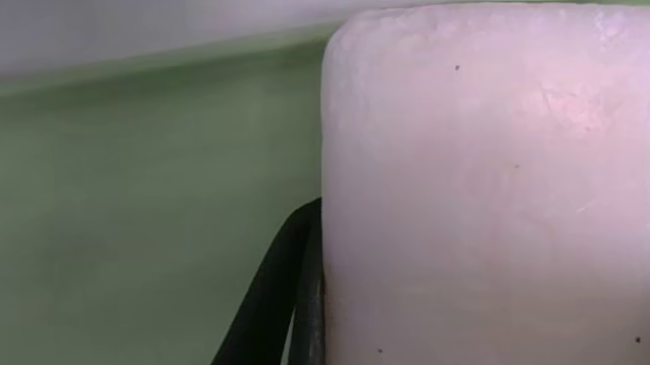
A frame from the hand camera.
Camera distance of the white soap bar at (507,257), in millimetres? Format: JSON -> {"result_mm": 108}
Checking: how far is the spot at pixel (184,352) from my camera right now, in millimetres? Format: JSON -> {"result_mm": 144}
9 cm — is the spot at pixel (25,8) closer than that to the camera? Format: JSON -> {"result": false}
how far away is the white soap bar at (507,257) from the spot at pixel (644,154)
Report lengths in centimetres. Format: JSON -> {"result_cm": 2.9}
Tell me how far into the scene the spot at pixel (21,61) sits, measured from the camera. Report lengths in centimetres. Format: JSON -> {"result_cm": 15.2}
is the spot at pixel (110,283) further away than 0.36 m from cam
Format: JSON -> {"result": false}
